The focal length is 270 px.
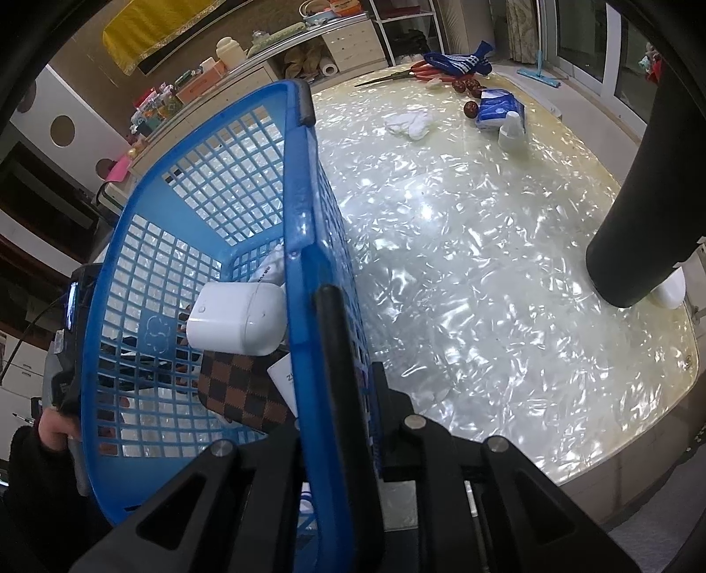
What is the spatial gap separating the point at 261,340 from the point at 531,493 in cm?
14.4

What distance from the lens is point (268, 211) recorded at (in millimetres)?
232

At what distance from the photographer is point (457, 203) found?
209 mm

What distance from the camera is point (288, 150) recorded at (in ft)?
0.28

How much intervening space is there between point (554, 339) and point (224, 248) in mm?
303

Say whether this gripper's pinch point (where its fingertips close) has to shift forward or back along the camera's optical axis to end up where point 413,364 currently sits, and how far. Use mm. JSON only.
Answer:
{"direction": "forward", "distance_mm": 48}

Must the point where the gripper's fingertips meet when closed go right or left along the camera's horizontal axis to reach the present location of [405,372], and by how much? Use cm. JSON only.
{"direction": "right", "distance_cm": 3.2}

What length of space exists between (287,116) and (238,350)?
130 mm

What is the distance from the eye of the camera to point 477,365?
16.2 cm

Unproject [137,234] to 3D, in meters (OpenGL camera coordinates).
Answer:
(-0.187, 0.057, -0.170)

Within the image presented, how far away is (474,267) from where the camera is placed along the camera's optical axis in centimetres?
18.6

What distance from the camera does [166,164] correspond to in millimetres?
159

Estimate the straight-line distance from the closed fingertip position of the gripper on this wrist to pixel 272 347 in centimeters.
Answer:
5.6

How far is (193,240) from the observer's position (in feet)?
0.71

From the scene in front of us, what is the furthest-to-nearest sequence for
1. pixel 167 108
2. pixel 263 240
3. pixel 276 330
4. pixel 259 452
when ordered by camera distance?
pixel 167 108 > pixel 263 240 > pixel 276 330 > pixel 259 452

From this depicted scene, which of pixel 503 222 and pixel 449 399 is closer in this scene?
pixel 449 399

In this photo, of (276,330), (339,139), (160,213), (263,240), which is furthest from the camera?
(339,139)

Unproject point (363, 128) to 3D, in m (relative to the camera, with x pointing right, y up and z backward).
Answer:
(0.010, 0.215, -0.287)

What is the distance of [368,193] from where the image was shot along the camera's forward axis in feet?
0.80

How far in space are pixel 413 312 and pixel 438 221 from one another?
0.08m

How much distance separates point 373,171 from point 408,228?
0.280 feet

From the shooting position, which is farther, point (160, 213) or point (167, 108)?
point (167, 108)

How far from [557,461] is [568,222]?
18.6 centimetres

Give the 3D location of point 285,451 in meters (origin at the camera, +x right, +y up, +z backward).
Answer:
(-0.020, -0.042, -0.065)

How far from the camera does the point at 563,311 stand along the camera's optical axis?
5.94 inches

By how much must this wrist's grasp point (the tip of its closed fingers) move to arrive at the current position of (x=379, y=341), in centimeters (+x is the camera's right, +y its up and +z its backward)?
(1.5, 0.8, -6.1)

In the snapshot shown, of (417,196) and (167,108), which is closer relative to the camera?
(417,196)
